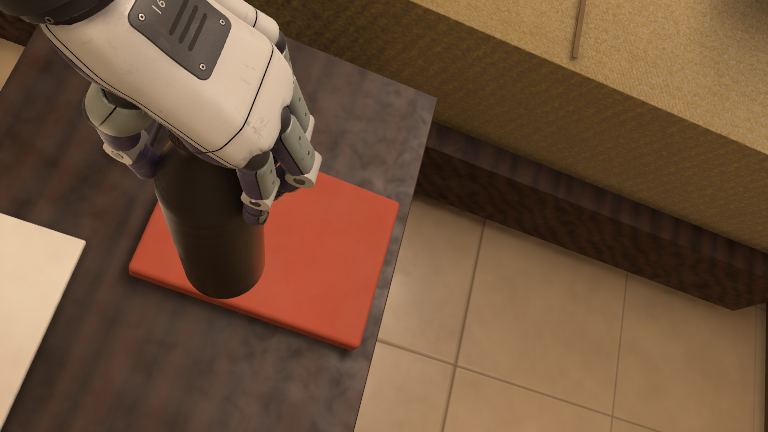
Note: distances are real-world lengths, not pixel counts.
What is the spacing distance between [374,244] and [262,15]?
55.8cm

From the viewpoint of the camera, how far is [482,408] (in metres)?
1.506

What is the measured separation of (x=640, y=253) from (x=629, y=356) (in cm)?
26.9

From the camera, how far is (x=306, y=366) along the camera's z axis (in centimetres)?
81.9

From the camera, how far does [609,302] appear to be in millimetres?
1696

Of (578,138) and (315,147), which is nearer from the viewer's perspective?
(315,147)

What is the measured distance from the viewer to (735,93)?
1.258 metres

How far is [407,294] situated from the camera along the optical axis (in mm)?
1539

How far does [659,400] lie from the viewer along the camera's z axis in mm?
1649

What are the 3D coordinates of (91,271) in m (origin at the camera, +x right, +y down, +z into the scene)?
(-0.331, 0.063, 0.780)

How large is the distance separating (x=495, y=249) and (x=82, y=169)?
1048mm

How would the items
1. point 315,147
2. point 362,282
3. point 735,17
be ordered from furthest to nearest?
point 735,17 > point 315,147 > point 362,282

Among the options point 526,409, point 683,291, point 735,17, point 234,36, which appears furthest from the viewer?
point 683,291

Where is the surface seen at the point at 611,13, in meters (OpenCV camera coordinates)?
(0.405, -0.361, 1.228)

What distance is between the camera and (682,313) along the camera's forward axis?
1.753 metres

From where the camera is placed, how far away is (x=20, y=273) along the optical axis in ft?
2.458

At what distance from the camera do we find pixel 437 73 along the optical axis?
1.252 metres

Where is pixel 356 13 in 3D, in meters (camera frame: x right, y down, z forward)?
(-0.046, -0.340, 1.157)

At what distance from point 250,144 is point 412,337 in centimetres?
125.0

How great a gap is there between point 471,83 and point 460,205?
1.270ft

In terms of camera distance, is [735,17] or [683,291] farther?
[683,291]

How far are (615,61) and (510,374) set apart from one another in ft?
2.393

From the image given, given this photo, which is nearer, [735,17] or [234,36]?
[234,36]
